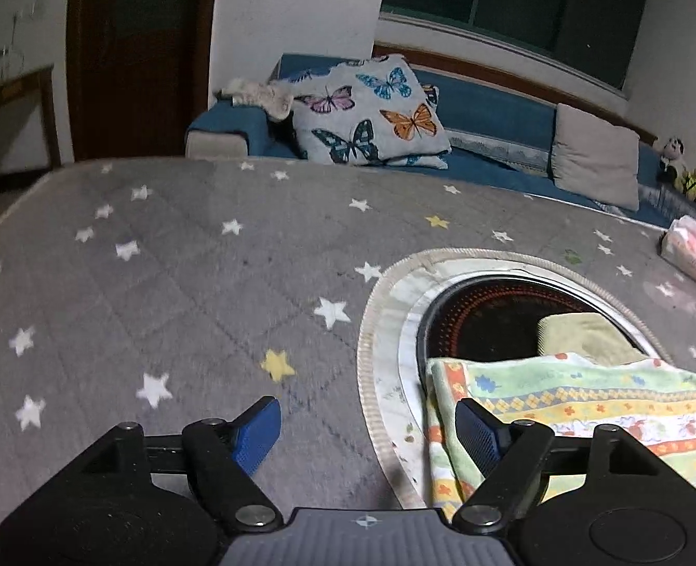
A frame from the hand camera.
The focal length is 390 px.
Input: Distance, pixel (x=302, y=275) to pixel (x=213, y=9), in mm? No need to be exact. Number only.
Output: 1855
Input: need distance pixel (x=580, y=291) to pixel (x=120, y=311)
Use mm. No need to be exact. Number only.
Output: 419
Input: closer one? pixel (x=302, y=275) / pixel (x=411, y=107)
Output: pixel (x=302, y=275)
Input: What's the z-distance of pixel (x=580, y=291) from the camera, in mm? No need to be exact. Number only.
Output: 348
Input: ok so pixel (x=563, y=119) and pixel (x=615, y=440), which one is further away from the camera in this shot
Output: pixel (x=563, y=119)
